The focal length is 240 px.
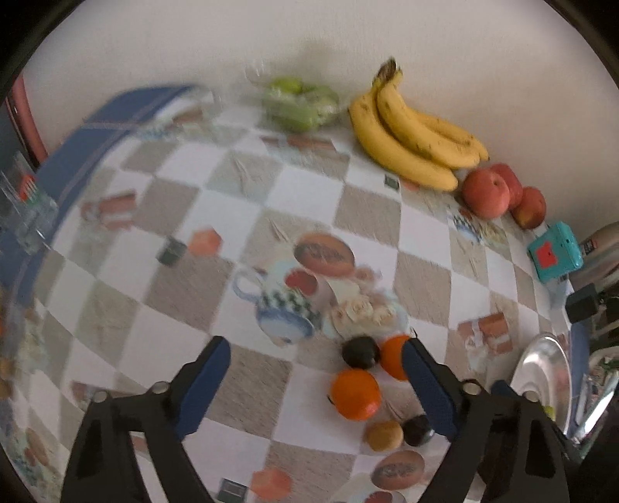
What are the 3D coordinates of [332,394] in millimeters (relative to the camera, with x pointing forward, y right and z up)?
(138, 12, -79)

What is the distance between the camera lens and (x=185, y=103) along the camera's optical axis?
271mm

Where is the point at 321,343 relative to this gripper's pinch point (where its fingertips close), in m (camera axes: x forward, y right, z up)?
(0.042, 0.006, -0.018)

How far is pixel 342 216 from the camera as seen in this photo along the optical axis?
220 millimetres

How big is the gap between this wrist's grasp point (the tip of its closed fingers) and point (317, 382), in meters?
0.054

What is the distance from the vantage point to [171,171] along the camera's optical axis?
0.675ft

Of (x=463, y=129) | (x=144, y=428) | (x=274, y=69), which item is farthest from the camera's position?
(x=274, y=69)

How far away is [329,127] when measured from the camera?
0.287 m

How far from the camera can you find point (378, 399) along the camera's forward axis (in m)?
0.135

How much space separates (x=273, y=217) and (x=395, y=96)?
0.210m

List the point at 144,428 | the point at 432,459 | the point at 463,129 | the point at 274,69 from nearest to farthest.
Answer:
the point at 144,428, the point at 432,459, the point at 463,129, the point at 274,69

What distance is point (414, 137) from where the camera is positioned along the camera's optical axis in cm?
22.5

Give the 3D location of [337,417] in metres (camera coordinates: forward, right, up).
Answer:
(0.151, 0.018, -0.107)

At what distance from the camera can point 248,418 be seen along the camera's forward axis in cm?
14.0

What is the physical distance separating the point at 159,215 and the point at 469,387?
255mm

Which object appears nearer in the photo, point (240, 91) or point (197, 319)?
point (197, 319)

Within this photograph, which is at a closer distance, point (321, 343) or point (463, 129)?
point (321, 343)

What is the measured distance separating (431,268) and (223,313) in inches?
7.62

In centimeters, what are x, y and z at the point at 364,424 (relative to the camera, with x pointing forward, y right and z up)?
(15.2, 3.9, -11.5)

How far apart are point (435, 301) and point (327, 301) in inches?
4.13

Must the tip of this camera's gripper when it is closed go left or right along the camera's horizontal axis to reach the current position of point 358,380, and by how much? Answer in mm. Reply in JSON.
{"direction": "right", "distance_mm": 29}

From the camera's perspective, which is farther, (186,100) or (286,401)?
(186,100)

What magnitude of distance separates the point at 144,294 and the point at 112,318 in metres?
0.040

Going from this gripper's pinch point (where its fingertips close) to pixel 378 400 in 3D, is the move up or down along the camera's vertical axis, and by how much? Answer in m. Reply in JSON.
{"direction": "down", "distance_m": 0.048}

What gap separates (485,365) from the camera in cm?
18.6

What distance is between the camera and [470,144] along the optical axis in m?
0.245

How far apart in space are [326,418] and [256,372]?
0.200 ft
